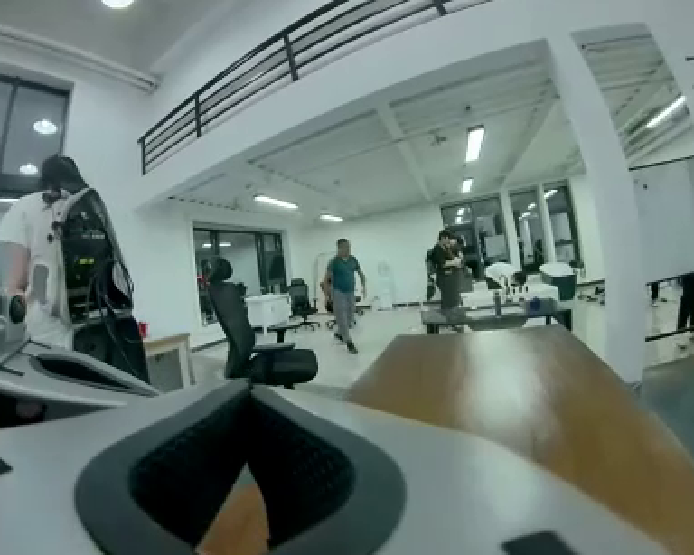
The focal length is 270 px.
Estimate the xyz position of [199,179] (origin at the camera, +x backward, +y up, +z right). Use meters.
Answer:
(-2.962, 1.251, -1.811)

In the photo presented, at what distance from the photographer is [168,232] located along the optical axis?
4036mm

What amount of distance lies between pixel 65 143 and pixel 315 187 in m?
4.20

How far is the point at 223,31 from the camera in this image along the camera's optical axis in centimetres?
271.1

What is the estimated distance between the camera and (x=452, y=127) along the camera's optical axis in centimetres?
332.3

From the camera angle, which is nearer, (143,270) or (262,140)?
(262,140)

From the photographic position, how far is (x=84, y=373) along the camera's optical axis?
114 mm

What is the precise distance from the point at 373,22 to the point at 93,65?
13.896ft

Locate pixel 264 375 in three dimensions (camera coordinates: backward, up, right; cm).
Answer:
(-151.0, -57.9, -45.0)

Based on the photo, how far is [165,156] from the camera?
3300 millimetres

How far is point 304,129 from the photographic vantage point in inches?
93.03

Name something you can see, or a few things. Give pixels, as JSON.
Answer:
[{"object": "table", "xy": [532, 396]}]

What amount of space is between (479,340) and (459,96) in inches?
112.21

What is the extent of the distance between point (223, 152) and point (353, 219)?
4.04 meters

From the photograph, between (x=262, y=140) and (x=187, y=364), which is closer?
(x=187, y=364)

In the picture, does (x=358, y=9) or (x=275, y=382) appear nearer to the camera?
(x=275, y=382)

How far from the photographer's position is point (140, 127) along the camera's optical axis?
11.065 ft

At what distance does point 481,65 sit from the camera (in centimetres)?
181.9
